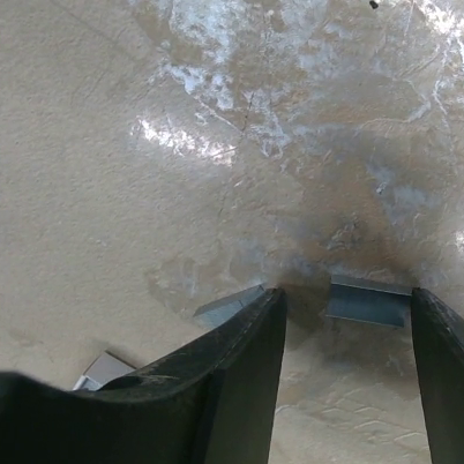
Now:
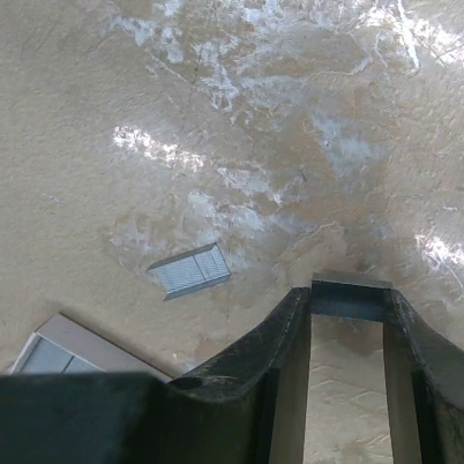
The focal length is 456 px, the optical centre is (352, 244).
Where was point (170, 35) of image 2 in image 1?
[220, 82]
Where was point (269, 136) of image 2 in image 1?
[320, 184]
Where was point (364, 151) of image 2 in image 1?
[418, 199]
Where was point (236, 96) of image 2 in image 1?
[287, 143]
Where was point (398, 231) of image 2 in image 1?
[451, 279]
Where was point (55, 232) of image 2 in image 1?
[102, 275]
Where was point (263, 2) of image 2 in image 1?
[318, 49]
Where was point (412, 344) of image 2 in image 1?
on the gripper
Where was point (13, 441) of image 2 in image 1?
on the gripper
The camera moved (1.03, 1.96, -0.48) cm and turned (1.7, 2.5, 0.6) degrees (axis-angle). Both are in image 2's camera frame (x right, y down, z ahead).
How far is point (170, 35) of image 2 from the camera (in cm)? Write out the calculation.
In image 1: (220, 82)
Lens distortion: small
Without the rotation = (220, 82) rotated by (-1.7, -2.5, -0.6) degrees = (198, 96)
Disparity in y = 96 − 35 = 61 px
Pixels from centre = 96 − 244 = -148 px
Depth = (focal length × move down − pixels from centre × move ahead) ÷ disparity = (456 × 1.96 − (-148) × (-0.48)) ÷ 61 = (893.76 − 71.04) ÷ 61 = 822.72 ÷ 61 = 13.5 cm
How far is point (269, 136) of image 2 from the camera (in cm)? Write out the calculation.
In image 1: (320, 184)
Lens distortion: small
Without the rotation = (320, 184) rotated by (-1.7, -2.5, -0.6) degrees = (300, 198)
Disparity in y = 198 − 136 = 62 px
Pixels from centre = 198 − 244 = -46 px
Depth = (focal length × move down − pixels from centre × move ahead) ÷ disparity = (456 × 1.96 − (-46) × (-0.48)) ÷ 62 = (893.76 − 22.08) ÷ 62 = 871.68 ÷ 62 = 14.1 cm
